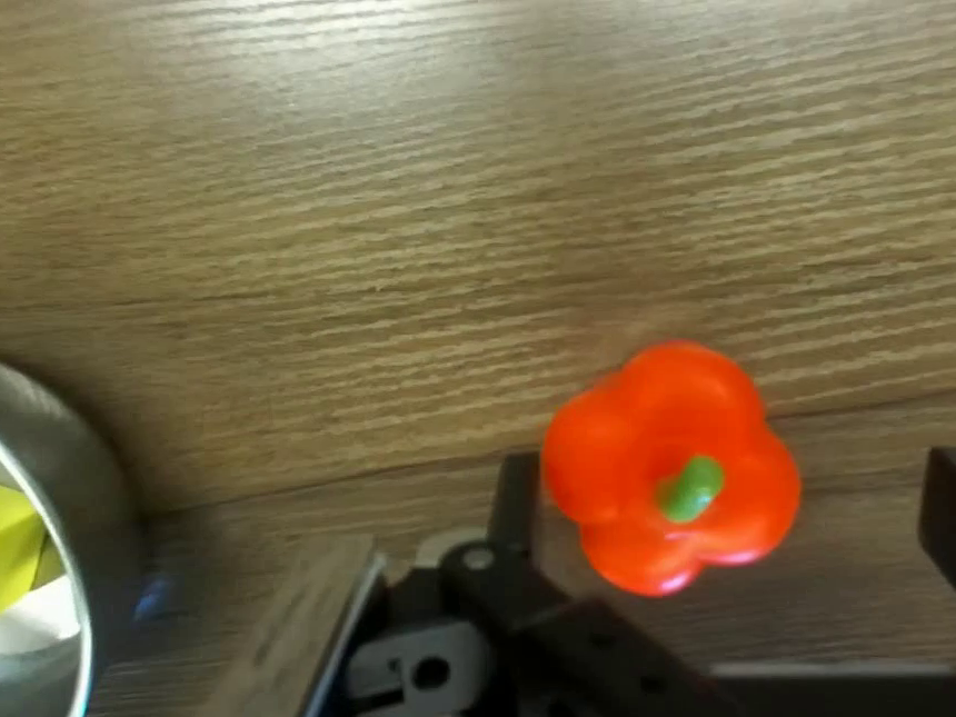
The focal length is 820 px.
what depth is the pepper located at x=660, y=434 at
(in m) 0.169 m.
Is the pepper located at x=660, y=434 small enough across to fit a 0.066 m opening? Yes.
